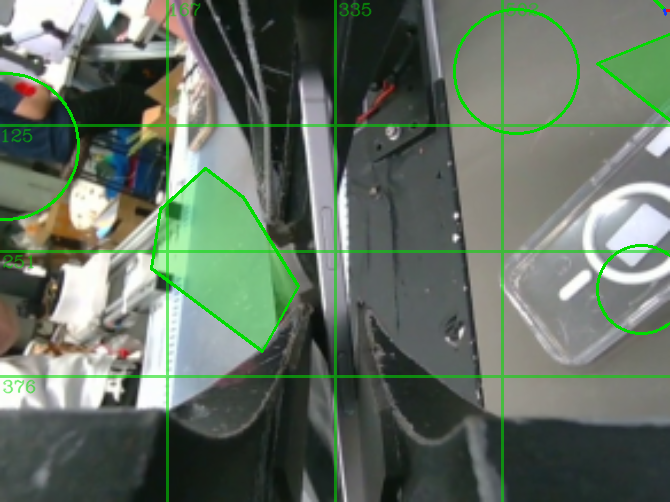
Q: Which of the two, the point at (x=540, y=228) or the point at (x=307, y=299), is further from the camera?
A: the point at (x=540, y=228)
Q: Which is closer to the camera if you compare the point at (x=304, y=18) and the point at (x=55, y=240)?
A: the point at (x=304, y=18)
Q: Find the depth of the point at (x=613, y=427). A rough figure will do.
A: about 33mm
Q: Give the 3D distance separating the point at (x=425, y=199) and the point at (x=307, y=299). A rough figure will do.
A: about 246mm
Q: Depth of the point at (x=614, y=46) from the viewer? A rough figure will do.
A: about 291mm
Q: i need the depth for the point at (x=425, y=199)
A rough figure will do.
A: about 381mm
